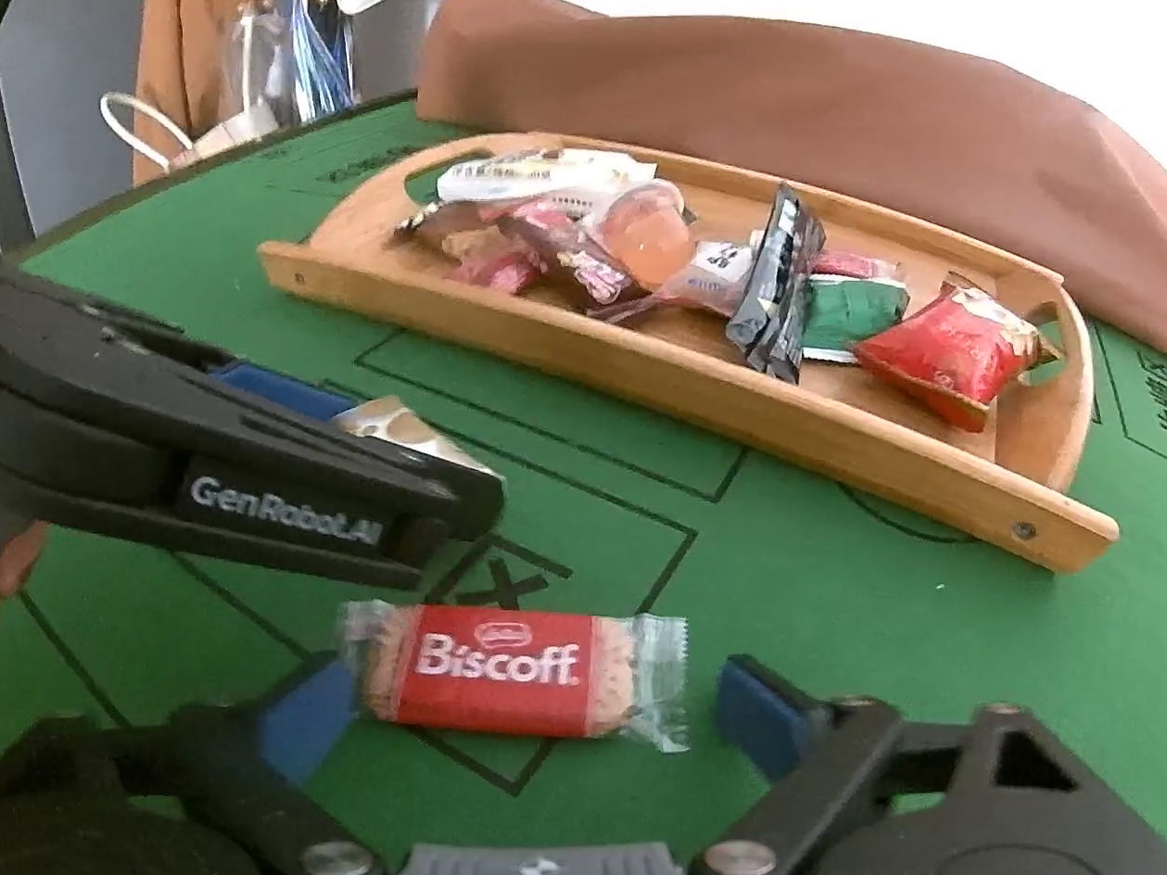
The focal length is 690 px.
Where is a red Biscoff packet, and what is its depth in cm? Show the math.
Position in the image: (438, 667)
Endpoints: (511, 733), (517, 611)
Size in the image = sqrt((517 - 511)**2 + (733 - 611)**2) = 122 px
Physical size ~ 2.8 cm
Distance = focal length * physical size / size in the image = 690 * 2.8 / 122 = 15.8 cm
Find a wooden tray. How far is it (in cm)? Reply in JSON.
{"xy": [1000, 484], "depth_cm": 17.6}
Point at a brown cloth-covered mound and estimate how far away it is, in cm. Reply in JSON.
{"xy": [954, 141], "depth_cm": 39.5}
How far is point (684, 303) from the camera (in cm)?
26.7
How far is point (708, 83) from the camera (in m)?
0.448
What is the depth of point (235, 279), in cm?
34.2
